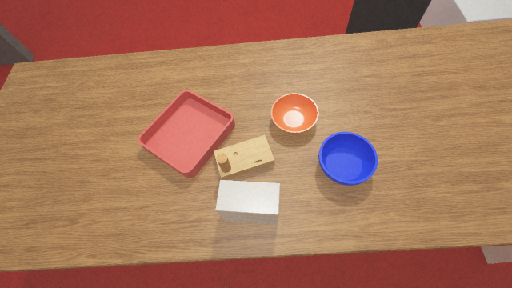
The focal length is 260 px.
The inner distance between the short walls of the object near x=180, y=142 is 17 centimetres.
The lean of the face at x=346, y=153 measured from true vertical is 89°.
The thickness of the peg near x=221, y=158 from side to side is 2 centimetres.
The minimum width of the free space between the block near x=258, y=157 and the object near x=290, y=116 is 3 centimetres.
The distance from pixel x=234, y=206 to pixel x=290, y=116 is 29 centimetres.
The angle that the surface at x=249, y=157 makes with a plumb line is 90°.
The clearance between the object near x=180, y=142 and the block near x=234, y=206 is 9 centimetres.
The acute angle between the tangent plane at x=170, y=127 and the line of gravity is 90°.
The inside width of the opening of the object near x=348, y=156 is 11 centimetres.
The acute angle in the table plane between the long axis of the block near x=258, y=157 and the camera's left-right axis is 18°.
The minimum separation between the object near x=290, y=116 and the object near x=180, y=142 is 9 centimetres.
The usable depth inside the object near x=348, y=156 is 4 centimetres.
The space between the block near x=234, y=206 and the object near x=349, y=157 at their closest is 10 centimetres.
